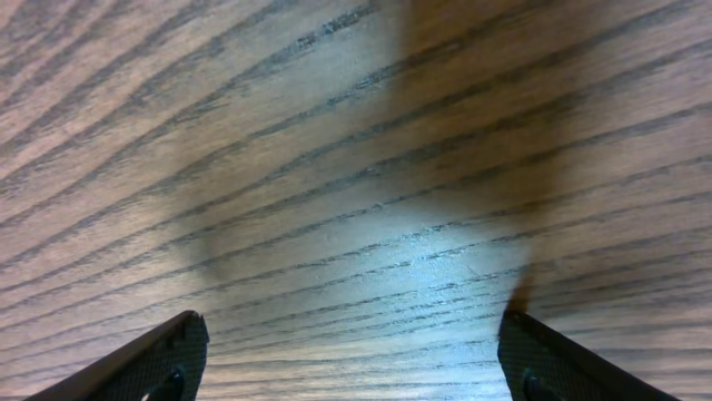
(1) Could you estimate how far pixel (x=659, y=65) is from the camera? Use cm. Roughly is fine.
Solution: 6
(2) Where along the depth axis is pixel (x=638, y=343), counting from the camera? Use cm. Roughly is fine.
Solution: 9
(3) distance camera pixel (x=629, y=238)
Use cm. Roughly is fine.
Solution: 8
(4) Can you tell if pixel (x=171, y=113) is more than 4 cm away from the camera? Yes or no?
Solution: yes
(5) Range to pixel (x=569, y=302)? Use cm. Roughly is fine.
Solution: 9
